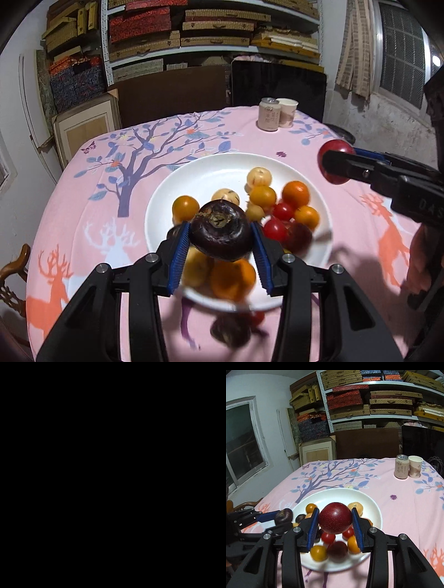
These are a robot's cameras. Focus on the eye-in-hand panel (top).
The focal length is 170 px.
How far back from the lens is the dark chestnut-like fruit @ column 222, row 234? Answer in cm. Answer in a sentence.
The estimated depth of the dark chestnut-like fruit @ column 222, row 234 from the camera is 10.3cm.

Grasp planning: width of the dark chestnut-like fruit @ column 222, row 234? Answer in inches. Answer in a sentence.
The dark chestnut-like fruit @ column 222, row 234 has a width of 1.8in.

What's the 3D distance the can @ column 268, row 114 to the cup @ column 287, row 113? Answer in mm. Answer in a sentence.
The 3D distance between the can @ column 268, row 114 and the cup @ column 287, row 113 comes to 74mm.

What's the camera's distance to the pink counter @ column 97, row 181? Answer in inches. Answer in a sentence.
In this image, the depth of the pink counter @ column 97, row 181 is roughly 12.4in.

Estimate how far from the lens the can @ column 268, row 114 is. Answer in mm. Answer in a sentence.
Measured from the camera, the can @ column 268, row 114 is 444mm away.

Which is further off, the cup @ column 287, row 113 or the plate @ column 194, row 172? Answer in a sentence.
Between the cup @ column 287, row 113 and the plate @ column 194, row 172, the one lying at greater depth is the cup.

